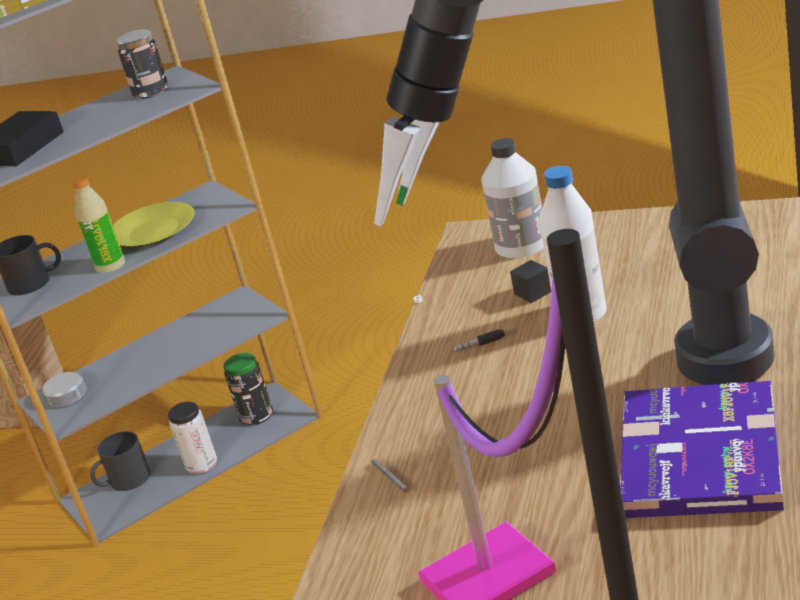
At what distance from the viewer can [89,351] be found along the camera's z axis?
3.547m

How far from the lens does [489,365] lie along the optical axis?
5.193ft

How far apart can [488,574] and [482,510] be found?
0.111m

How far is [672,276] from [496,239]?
24.0 centimetres

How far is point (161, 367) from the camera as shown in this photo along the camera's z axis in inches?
112.97

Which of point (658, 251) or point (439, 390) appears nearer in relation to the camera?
point (439, 390)

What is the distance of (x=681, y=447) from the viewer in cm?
135.4

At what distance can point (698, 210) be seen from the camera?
1.373 metres

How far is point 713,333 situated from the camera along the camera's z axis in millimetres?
1447

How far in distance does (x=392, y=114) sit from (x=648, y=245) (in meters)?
2.790

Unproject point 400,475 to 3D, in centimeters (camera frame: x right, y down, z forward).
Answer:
(0.1, 18.2, 144.3)

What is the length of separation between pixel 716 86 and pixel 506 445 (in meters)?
0.439

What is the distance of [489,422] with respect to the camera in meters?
1.490

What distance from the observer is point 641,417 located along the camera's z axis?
1407 millimetres

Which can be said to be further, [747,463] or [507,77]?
[507,77]

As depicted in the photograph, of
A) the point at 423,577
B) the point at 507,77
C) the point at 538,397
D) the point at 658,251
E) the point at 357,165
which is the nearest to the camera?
the point at 538,397

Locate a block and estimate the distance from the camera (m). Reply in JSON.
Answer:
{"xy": [530, 281], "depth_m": 1.665}

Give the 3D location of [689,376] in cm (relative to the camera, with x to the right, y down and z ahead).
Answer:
(30.7, 8.1, 147.2)

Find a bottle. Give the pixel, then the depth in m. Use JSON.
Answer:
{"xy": [512, 202], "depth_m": 1.738}
